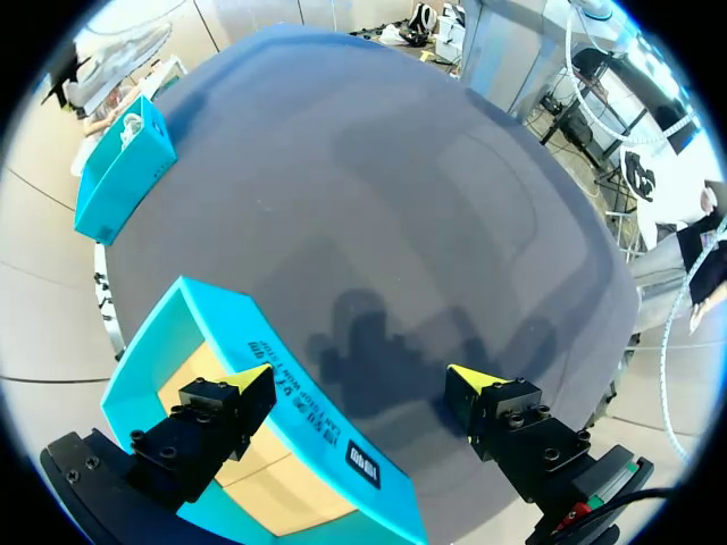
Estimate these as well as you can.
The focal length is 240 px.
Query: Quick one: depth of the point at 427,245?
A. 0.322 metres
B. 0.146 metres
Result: A
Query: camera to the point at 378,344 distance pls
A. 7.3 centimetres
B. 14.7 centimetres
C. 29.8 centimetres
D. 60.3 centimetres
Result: C
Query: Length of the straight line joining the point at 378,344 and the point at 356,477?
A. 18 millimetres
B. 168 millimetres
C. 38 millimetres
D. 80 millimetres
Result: B
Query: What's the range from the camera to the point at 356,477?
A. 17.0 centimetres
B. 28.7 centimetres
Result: A
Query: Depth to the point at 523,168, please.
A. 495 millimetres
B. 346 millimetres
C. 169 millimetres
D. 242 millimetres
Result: B
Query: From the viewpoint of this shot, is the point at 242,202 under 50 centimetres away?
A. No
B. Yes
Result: B
